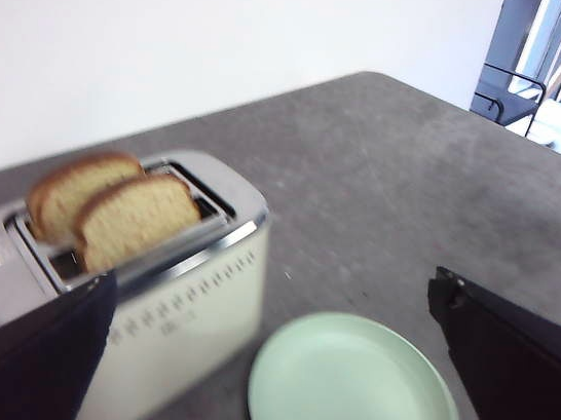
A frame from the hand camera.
For the fingertips to be even with the bread seen at [141, 211], the arm must advance 23.1 centimetres.
Along the tool axis, the toaster sits beyond the tool tip by 22.1 centimetres.
The remaining forward travel before the fingers are even with the pale green plate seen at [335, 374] is 28.3 centimetres.
Seen from the wrist camera, the toaster is offset from the fingertips by 7.0 centimetres left.
Relative to the gripper, the pale green plate is on the right.
